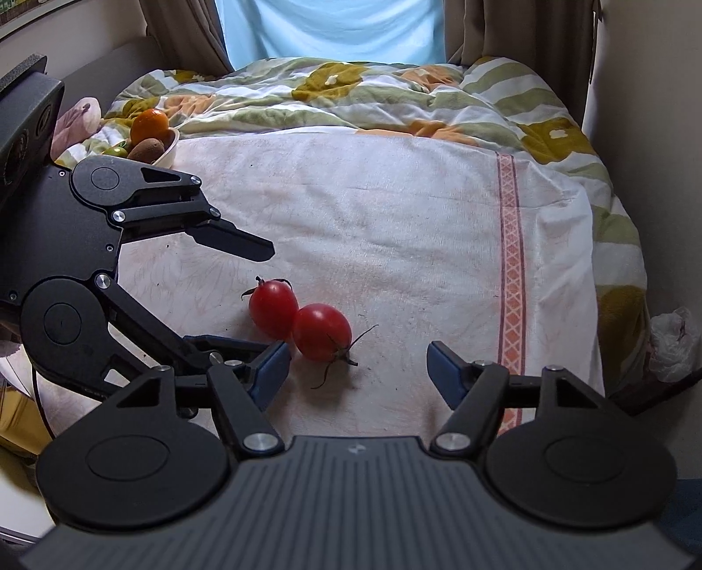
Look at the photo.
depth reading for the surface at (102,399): 8.9 cm
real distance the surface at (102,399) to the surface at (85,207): 9.4 cm
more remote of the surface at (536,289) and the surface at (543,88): The surface at (543,88)
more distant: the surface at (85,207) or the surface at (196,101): The surface at (196,101)
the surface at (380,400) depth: 16.4 cm
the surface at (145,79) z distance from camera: 109.6 cm
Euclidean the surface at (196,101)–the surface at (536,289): 126.1 cm
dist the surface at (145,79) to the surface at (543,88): 161.6 cm
